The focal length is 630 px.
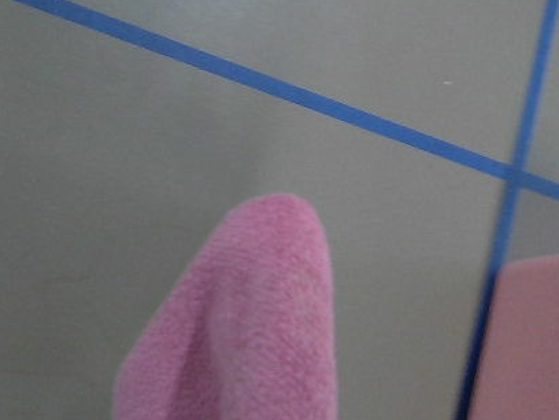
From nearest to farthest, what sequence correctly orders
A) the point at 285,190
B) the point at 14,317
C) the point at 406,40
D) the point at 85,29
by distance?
the point at 14,317 → the point at 85,29 → the point at 285,190 → the point at 406,40

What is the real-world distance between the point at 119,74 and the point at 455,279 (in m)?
0.228

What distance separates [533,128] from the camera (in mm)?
417

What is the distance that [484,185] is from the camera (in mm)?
401

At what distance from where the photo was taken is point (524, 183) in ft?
1.350

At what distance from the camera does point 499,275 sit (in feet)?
1.311

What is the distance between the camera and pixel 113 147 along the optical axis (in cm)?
32.8

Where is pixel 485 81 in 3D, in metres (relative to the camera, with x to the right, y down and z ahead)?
(0.128, -0.081, 0.408)

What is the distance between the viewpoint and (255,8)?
361 millimetres

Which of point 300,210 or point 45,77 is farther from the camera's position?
point 45,77

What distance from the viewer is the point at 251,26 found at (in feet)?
1.179

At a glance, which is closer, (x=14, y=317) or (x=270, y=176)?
(x=14, y=317)

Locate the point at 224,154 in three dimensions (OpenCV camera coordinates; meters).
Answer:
(-0.031, -0.031, 0.348)

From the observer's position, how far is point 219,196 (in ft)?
1.134

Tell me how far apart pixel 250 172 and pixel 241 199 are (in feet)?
0.053

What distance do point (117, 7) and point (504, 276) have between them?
27.3 cm

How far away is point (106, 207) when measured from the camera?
32.5 cm

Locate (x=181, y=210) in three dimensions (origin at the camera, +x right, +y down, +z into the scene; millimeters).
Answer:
(-53, 0, 338)

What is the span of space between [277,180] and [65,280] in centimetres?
12.7

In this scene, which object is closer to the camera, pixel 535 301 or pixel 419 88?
pixel 535 301

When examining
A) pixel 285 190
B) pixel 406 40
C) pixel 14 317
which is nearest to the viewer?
pixel 14 317

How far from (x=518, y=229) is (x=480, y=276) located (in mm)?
40

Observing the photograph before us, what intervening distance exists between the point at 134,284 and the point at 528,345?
0.692ft
